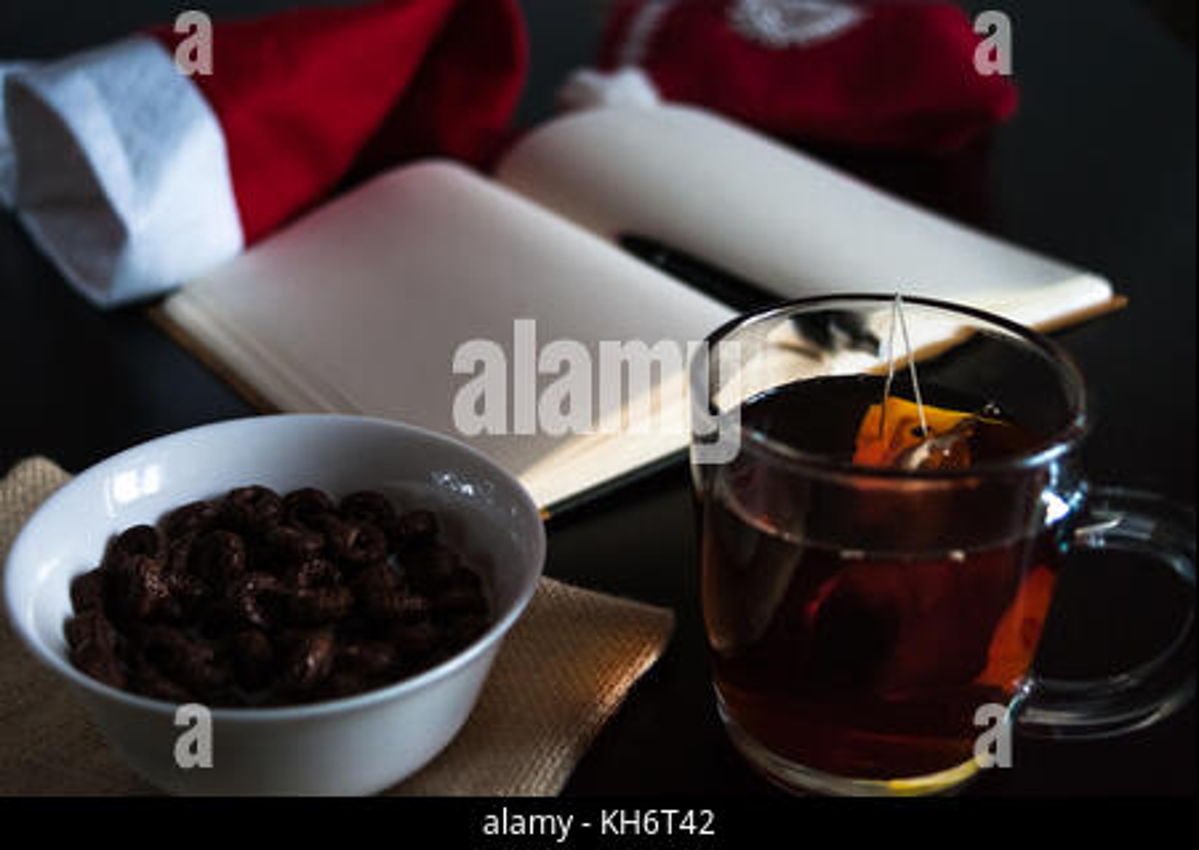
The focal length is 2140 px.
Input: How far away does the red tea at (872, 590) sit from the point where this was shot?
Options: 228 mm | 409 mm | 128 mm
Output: 409 mm
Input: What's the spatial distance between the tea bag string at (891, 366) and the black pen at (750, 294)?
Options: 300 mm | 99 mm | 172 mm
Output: 172 mm
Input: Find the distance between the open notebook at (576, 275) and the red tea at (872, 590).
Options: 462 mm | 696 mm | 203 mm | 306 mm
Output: 203 mm
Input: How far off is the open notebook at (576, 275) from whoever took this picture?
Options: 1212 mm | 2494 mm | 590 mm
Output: 590 mm
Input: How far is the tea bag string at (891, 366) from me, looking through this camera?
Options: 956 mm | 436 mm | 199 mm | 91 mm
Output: 436 mm
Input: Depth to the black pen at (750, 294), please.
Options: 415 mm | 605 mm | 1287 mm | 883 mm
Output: 605 mm
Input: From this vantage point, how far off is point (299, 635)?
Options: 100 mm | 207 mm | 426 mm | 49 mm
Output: 426 mm
